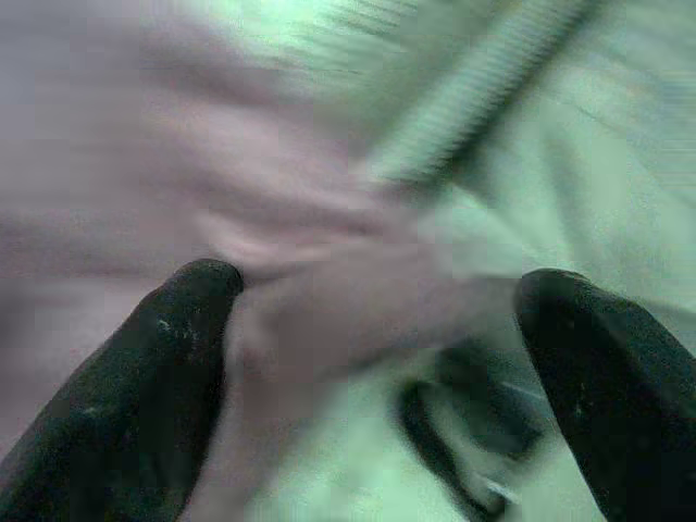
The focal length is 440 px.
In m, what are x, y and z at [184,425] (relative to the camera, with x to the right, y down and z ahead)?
(-0.026, 0.026, 0.069)

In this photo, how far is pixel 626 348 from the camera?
2.47 inches

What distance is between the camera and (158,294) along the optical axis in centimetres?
7.3

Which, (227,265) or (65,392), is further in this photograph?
(227,265)

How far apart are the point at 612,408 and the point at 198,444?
2.61 inches

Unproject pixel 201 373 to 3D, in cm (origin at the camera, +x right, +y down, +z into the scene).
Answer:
(-2.5, 1.9, 7.5)

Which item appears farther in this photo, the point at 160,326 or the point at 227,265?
the point at 227,265

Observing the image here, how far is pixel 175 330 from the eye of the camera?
0.069m

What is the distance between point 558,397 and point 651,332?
21 mm

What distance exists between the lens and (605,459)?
6.6 centimetres

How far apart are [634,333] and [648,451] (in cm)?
1.6

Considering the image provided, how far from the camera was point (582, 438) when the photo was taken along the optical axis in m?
0.073

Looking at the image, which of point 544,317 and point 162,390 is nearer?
point 162,390

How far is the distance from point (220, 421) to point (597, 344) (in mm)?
71

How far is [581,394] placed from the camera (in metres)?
0.076

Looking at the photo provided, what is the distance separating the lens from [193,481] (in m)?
0.073

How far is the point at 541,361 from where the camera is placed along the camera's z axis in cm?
9.0
